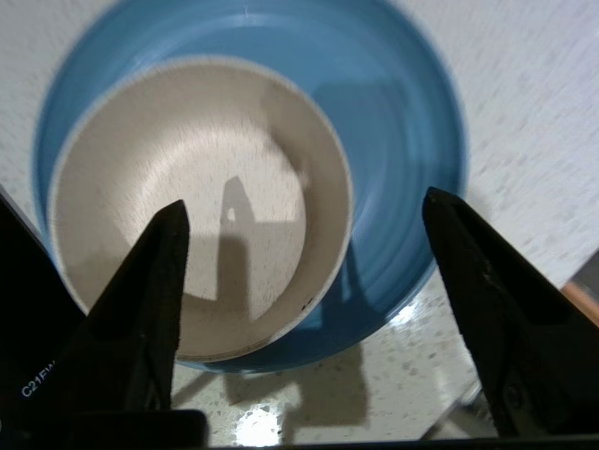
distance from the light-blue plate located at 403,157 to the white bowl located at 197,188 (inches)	3.8
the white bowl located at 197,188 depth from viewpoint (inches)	7.4
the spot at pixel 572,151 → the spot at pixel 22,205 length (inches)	10.6
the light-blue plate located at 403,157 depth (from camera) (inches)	7.4
